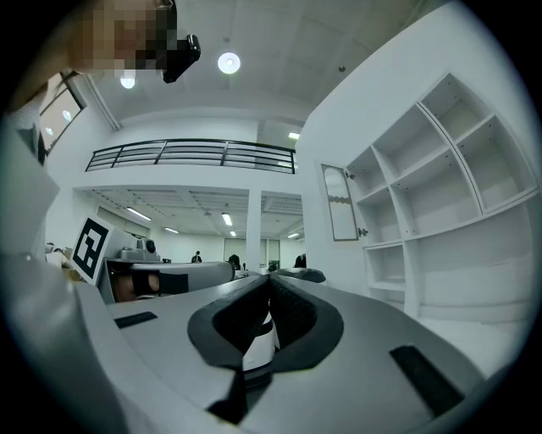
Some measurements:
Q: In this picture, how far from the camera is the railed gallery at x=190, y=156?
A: roughly 2.36 m
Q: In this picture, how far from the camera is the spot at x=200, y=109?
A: roughly 2.70 m
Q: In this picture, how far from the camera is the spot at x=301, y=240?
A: roughly 5.31 m
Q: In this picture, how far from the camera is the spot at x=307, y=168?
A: roughly 2.12 m
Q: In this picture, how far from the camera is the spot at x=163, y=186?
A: roughly 1.96 m
